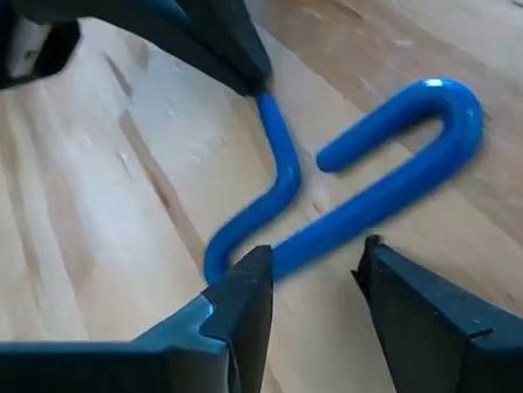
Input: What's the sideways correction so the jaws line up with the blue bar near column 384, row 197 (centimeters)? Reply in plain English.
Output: 1.6 centimetres right.
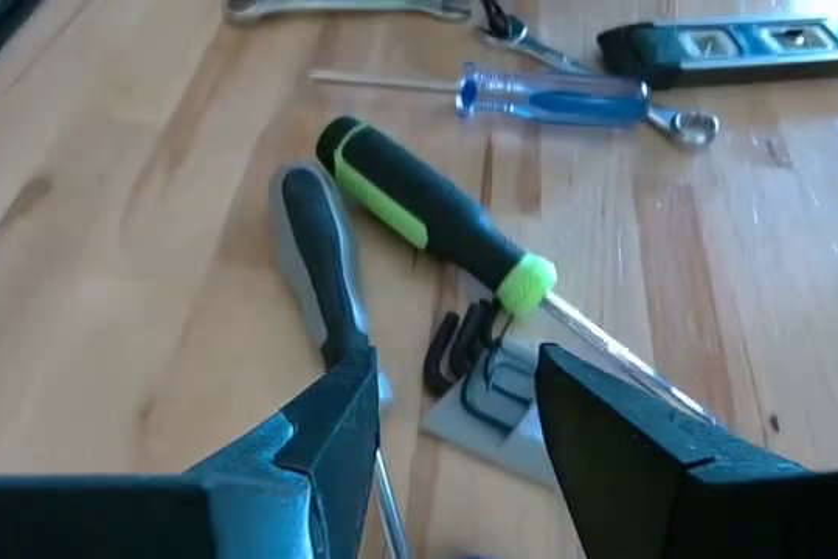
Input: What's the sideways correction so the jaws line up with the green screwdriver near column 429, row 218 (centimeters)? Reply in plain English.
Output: 0.5 centimetres left.
